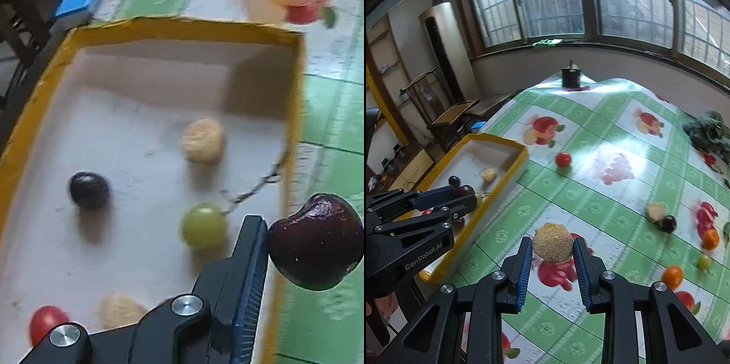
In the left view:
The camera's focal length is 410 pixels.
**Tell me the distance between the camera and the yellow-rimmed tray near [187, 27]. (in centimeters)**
Roughly 26.8cm.

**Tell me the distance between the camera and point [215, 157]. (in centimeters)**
Roughly 25.8cm.

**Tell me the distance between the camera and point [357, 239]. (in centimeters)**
Roughly 10.7cm.

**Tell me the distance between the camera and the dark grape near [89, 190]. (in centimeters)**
Roughly 25.7cm.

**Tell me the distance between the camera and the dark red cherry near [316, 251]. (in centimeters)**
Roughly 10.7cm.

